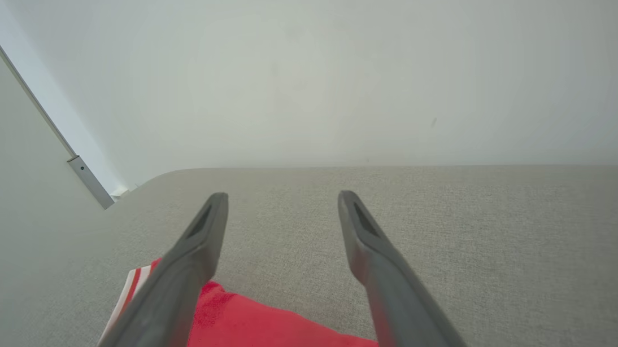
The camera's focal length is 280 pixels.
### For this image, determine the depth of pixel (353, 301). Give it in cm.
20.7 cm

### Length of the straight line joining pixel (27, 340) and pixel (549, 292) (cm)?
49.5 cm

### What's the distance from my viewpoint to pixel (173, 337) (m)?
0.059 m

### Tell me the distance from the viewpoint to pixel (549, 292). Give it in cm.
17.6 cm

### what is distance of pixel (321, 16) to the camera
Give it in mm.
465 mm

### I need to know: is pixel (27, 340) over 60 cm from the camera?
no

